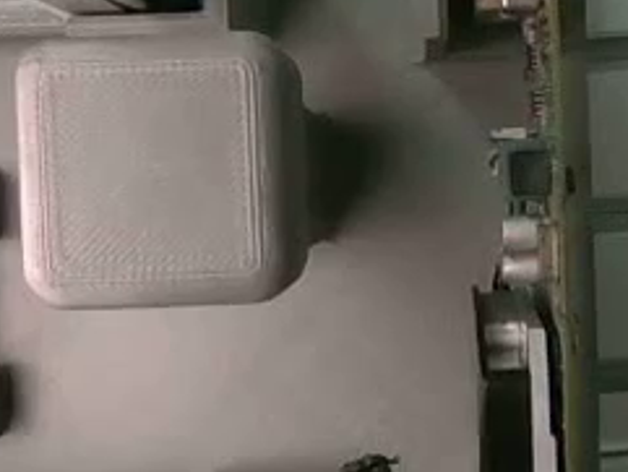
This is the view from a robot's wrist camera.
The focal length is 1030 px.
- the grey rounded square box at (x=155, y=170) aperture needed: 3.0cm
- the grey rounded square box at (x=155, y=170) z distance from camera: 10.6cm
